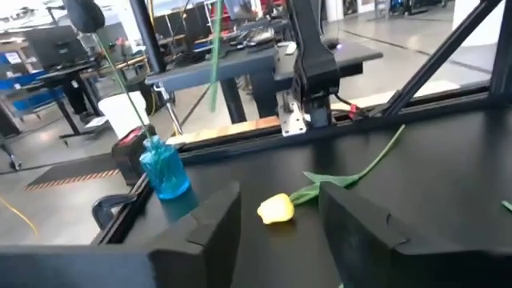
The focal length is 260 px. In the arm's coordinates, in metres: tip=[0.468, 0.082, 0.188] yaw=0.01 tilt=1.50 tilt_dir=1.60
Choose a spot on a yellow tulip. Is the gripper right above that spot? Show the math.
Yellow tulip: at (276, 209)
Spot straight below the gripper: below the image
Offset right in the image ≈ -0.024 m
Offset up in the image ≈ 0.189 m
Image right, in the arm's axes = (cos(yaw), sin(yaw)) = (cos(0.01), sin(0.01)) = (1.000, 0.010)
Image up, in the arm's axes = (-sin(yaw), cos(yaw)) = (-0.010, 1.000)
Move = offset right · image right + offset up · image up = -0.024 · (1.000, 0.010) + 0.189 · (-0.010, 1.000) = (-0.026, 0.189) m
Goal = tip + move = (0.468, 0.082) + (-0.026, 0.189) = (0.442, 0.271) m
Distance to move = √((-0.026)² + 0.189²) = 0.191 m
Lined up (within 0.02 m)? 0.191 ≥ 0.02, so no
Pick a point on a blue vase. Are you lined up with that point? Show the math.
Blue vase: at (161, 161)
Spot straight below the gripper: below the image
Offset right in the image ≈ -0.207 m
Offset up in the image ≈ 0.301 m
Image right, in the arm's axes = (cos(yaw), sin(yaw)) = (cos(0.01), sin(0.01)) = (1.000, 0.010)
Image up, in the arm's axes = (-sin(yaw), cos(yaw)) = (-0.010, 1.000)
Move = offset right · image right + offset up · image up = -0.207 · (1.000, 0.010) + 0.301 · (-0.010, 1.000) = (-0.210, 0.299) m
Goal = tip + move = (0.468, 0.082) + (-0.210, 0.299) = (0.258, 0.381) m
Distance to move = √((-0.210)² + 0.299²) = 0.365 m
Lined up (within 0.02 m)? 0.365 ≥ 0.02, so no
